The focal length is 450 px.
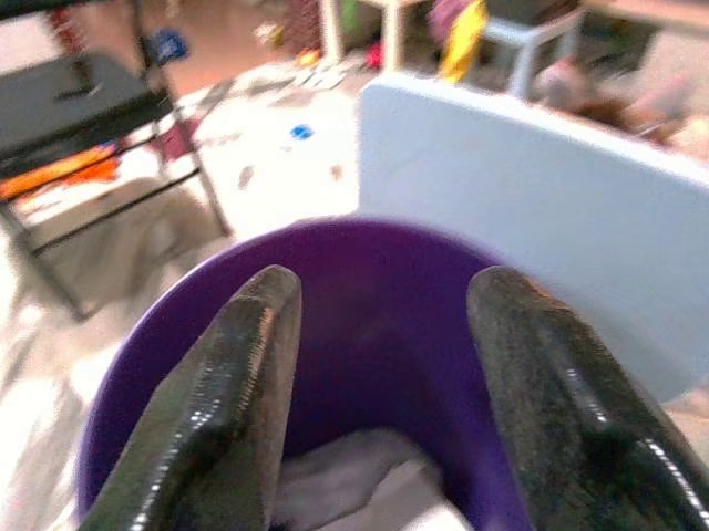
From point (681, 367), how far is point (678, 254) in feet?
0.287

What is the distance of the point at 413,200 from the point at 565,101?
79.0 cm

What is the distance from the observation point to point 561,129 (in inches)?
12.43

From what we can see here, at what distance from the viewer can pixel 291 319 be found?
0.273 feet

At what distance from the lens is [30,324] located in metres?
1.058

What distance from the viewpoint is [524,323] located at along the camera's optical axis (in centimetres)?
7.4

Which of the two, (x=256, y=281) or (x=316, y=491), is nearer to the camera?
(x=256, y=281)

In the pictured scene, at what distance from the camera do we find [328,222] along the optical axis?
1.072 ft

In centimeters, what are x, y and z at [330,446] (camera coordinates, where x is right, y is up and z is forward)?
(-2.7, -20.3, 48.9)

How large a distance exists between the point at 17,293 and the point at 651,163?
134.7 cm

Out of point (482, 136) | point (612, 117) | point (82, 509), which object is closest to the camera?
point (82, 509)

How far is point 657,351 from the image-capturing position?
330mm

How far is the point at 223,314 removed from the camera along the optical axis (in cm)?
7.7

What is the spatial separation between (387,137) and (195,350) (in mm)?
381

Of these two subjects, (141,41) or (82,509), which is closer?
(82,509)

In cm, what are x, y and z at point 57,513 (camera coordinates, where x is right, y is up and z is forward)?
(-50.6, -43.2, 77.1)

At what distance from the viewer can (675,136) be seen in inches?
39.67

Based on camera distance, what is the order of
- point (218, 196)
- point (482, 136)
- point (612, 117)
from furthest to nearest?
1. point (218, 196)
2. point (612, 117)
3. point (482, 136)

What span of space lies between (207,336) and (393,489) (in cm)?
45.9

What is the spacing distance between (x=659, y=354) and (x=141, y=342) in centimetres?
35.8

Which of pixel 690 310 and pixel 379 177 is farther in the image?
pixel 379 177

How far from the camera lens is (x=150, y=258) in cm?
118.6

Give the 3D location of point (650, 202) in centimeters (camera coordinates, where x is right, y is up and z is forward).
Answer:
(19.2, 3.7, 29.5)
